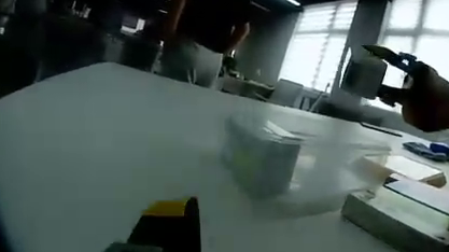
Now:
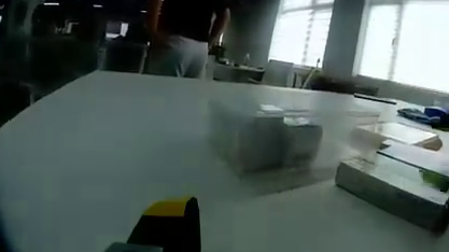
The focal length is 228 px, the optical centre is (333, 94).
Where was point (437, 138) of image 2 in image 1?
[442, 175]
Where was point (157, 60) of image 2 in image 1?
[171, 63]
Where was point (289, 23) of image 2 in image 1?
[303, 44]
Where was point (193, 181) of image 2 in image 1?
[198, 190]
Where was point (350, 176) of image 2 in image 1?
[357, 208]
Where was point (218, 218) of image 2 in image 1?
[222, 235]
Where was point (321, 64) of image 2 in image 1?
[330, 89]
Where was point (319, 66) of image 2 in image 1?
[328, 91]
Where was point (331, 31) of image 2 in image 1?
[343, 57]
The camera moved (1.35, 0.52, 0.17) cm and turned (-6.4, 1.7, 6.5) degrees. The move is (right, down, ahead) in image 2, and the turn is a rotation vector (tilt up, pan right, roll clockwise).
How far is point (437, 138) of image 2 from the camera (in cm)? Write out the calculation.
Same point in image 1: (442, 175)
Lens distortion: too large to triangulate
Estimated depth: about 54.3 cm
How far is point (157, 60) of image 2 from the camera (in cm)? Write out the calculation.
Same point in image 1: (171, 63)
Lens distortion: too large to triangulate
Estimated depth: about 105.3 cm
